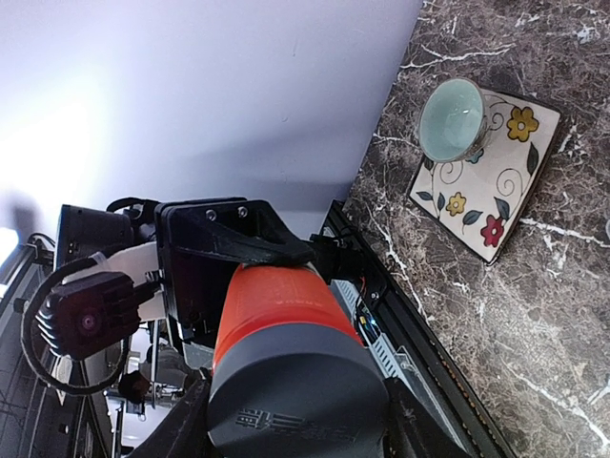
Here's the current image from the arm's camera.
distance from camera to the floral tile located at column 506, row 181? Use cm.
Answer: The floral tile located at column 506, row 181 sits about 34.6 cm away.
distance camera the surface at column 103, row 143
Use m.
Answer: Around 0.599 m.
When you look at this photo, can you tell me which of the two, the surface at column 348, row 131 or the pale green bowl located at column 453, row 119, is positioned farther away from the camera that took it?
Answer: The surface at column 348, row 131 is further away.
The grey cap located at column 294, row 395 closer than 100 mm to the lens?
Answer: yep
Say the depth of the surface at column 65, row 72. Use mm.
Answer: Looks like 501 mm.
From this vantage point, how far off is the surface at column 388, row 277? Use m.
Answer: Around 0.556 m.
